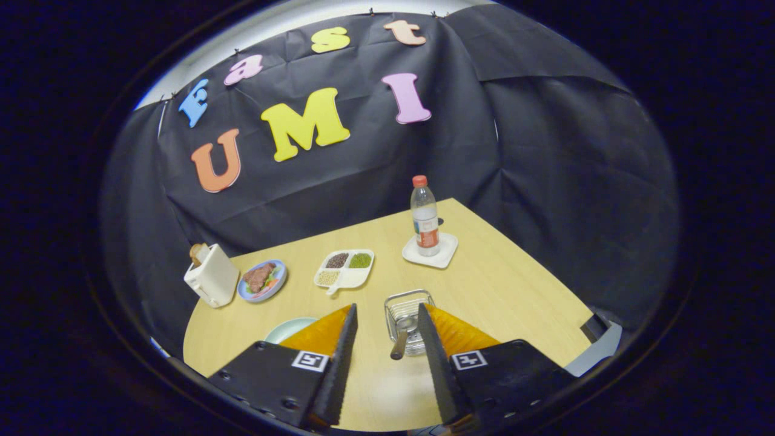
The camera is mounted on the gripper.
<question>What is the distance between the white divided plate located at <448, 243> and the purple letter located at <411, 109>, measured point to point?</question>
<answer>67.2 cm</answer>
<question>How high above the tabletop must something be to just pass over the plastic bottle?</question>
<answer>21.7 cm</answer>
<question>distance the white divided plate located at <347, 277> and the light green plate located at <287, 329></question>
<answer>21.7 cm</answer>
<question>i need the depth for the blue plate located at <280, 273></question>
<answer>51.5 cm</answer>
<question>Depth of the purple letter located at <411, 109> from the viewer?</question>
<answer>72.0 cm</answer>
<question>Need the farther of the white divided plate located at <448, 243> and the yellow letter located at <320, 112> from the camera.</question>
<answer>The yellow letter</answer>
